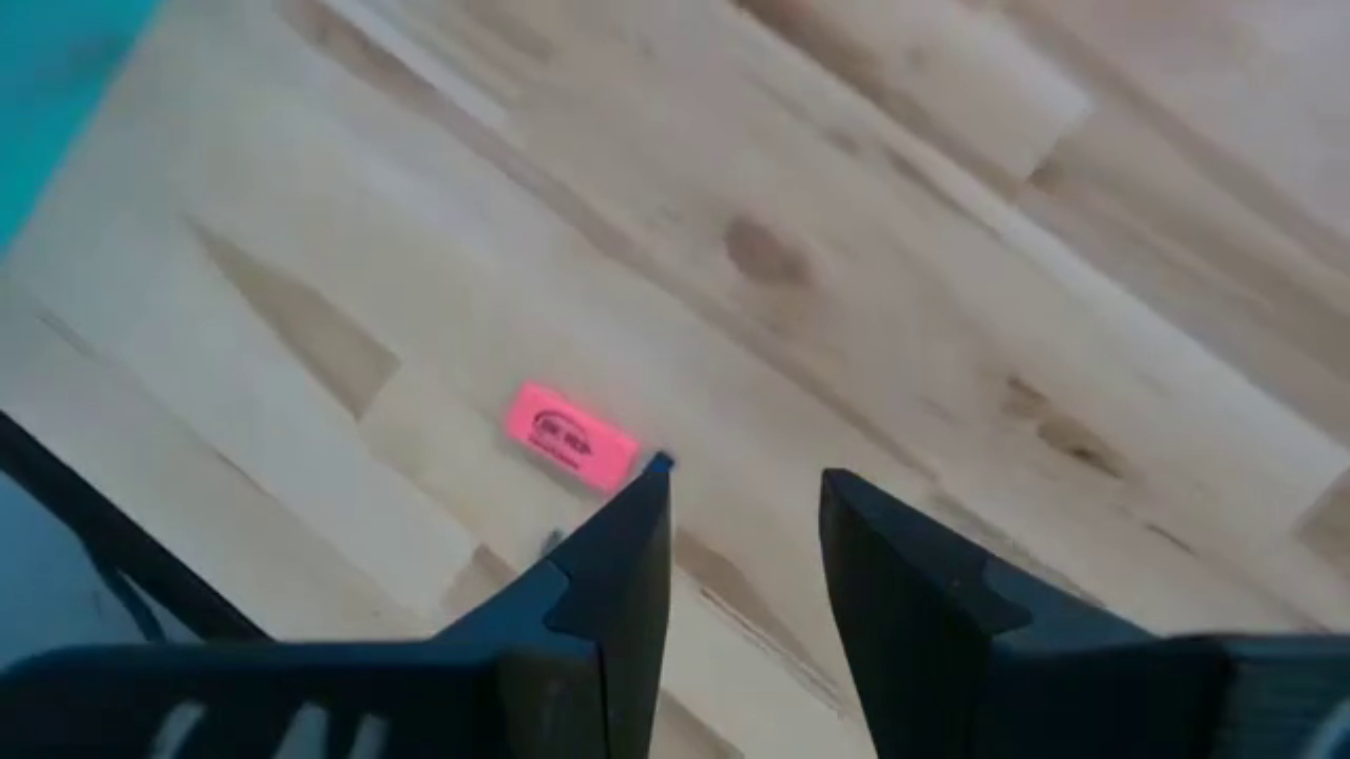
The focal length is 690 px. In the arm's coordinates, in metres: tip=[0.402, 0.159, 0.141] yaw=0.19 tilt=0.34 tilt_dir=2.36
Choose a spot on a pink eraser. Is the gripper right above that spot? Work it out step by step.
Pink eraser: pixel (579, 441)
Where the gripper would land: (794, 402)
Offset right in the picture ≈ -0.080 m
Offset up in the picture ≈ -0.016 m
Picture right, in the arm's axes = (cos(yaw), sin(yaw)) = (cos(0.19), sin(0.19)) = (0.982, 0.189)
Picture up, in the arm's axes = (-sin(yaw), cos(yaw)) = (-0.189, 0.982)
Move = offset right * picture right + offset up * picture up = -0.080 * (0.982, 0.189) + (-0.016) * (-0.189, 0.982) = (-0.076, -0.031) m
New position = tip + move = (0.402, 0.159) + (-0.076, -0.031) = (0.326, 0.128) m
Distance to move = sqrt((-0.076)^2 + (-0.031)^2) = 0.082 m
Lined up (within 0.02 m)? 0.082 >= 0.02, so no
